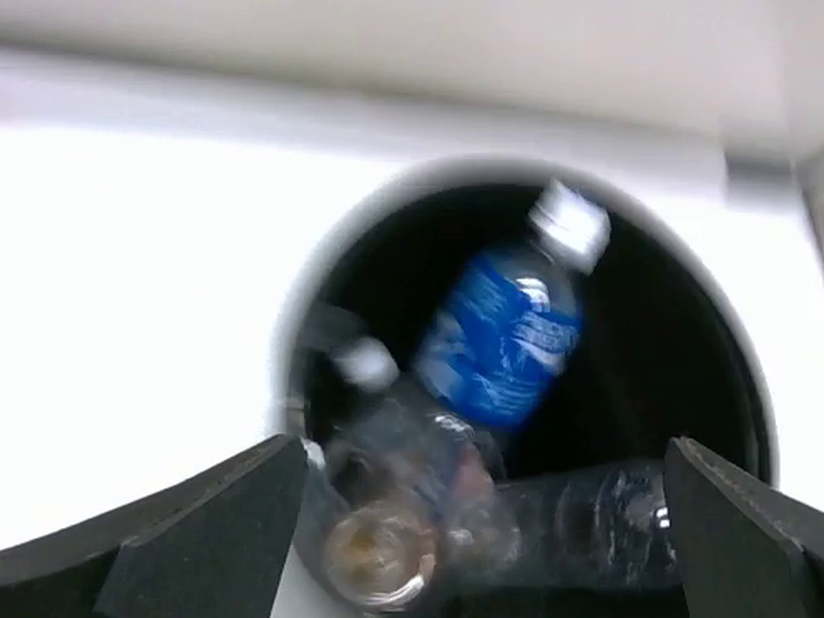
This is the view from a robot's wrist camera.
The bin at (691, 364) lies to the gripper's right.
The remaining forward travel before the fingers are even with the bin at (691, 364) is 0.16 meters.
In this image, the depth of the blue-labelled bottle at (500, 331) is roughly 0.34 meters.
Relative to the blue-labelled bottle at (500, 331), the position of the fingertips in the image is lower.
